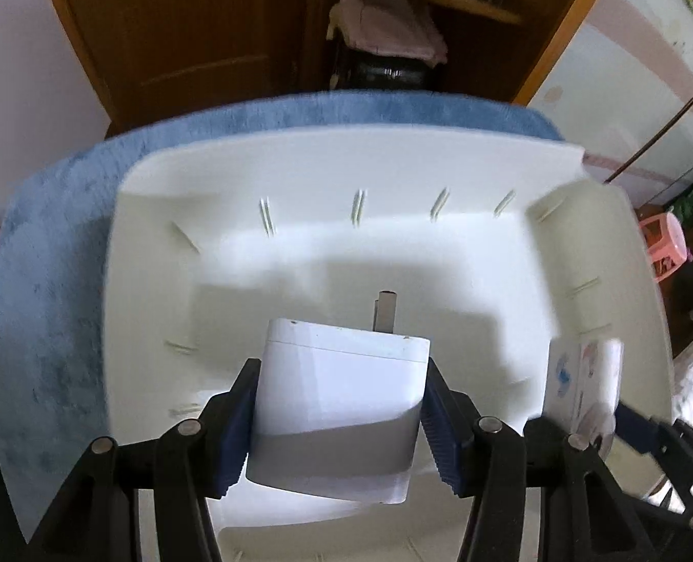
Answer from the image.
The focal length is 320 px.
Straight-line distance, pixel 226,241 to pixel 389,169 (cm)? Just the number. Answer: 11.5
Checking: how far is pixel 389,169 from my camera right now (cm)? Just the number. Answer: 16.9
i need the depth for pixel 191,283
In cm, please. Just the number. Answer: 18.5
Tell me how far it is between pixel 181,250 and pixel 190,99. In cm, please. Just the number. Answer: 120.9
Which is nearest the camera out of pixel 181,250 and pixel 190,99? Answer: pixel 181,250
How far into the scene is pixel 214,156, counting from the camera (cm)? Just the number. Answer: 13.4
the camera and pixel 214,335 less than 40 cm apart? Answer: Yes.
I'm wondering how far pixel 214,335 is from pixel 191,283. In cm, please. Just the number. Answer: 3.7
